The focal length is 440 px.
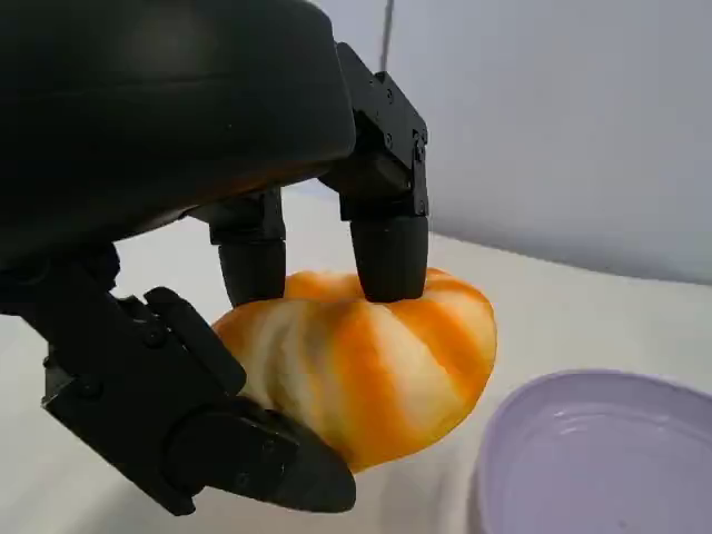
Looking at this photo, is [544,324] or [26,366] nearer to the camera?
[26,366]

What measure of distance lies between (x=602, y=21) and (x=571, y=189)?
0.15m

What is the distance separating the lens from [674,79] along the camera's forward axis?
36.1cm

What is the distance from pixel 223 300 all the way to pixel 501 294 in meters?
0.23

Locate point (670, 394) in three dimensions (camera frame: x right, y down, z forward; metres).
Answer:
(0.170, 0.070, 0.239)

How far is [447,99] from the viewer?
43.2 cm

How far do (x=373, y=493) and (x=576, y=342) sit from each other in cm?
20.9

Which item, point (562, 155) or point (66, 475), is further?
point (562, 155)

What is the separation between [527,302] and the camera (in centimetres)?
37.2

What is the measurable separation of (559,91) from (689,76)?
9.9cm

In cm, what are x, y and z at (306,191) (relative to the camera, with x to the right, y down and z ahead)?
(-6.9, -9.6, 54.7)

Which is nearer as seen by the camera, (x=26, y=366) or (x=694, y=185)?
(x=26, y=366)

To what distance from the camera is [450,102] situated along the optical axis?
433 millimetres

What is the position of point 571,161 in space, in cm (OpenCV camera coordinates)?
(20.2, -10.4, 42.0)

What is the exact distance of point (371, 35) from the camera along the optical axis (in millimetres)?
427

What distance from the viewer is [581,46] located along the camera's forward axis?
372 mm

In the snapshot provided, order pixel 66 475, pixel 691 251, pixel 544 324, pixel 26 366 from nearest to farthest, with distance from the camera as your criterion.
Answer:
pixel 66 475 → pixel 26 366 → pixel 544 324 → pixel 691 251

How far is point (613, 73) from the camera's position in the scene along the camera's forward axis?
0.37m

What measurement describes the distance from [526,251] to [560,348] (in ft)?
0.59

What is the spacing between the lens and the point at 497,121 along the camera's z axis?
425 mm

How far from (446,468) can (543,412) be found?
0.06 m

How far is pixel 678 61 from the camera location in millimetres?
355

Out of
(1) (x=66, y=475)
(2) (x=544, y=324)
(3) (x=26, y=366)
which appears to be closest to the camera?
(1) (x=66, y=475)
